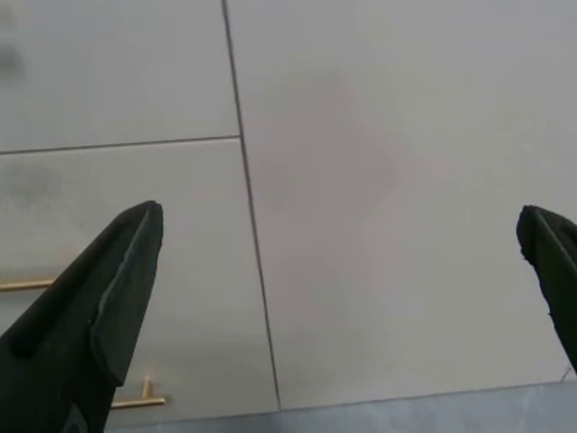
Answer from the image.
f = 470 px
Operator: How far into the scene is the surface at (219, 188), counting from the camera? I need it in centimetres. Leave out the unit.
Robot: 36.9
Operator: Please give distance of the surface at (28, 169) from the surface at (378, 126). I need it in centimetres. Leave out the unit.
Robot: 25.4
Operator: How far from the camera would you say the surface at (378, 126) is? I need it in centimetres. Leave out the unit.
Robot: 33.7
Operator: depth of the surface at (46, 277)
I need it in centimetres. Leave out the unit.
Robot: 42.6
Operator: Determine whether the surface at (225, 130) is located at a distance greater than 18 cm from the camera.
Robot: yes
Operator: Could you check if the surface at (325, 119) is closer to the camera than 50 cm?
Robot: yes
